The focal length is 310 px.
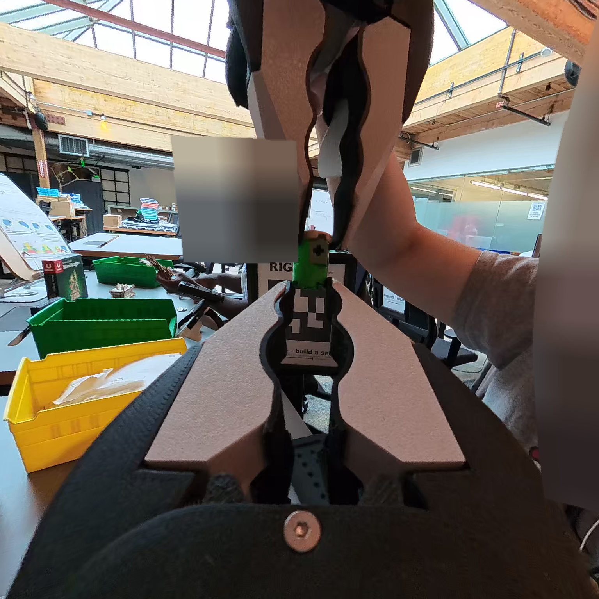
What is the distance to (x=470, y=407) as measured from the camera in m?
0.072

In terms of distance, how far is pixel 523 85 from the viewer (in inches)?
173.08

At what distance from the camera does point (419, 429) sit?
0.068 m

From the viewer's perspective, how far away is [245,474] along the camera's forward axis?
0.071 metres

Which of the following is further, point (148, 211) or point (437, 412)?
point (148, 211)

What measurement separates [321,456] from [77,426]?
373mm

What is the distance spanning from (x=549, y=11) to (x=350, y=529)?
4.103 meters

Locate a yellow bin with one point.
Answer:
(71, 403)

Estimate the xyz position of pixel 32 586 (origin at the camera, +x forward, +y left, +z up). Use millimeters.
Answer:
(48, 40, -44)

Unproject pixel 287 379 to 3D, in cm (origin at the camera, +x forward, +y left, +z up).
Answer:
(81.1, 2.8, -21.2)

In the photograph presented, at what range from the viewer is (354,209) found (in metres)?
0.140

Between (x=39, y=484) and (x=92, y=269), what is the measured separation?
1.733 metres

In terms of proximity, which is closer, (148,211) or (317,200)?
(317,200)

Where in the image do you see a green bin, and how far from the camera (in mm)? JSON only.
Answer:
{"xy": [99, 322], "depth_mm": 750}

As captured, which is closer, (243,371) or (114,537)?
(114,537)

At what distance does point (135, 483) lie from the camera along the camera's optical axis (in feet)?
0.198

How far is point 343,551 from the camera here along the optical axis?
0.150 ft

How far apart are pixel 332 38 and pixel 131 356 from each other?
0.686 metres

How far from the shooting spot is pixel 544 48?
4115 mm
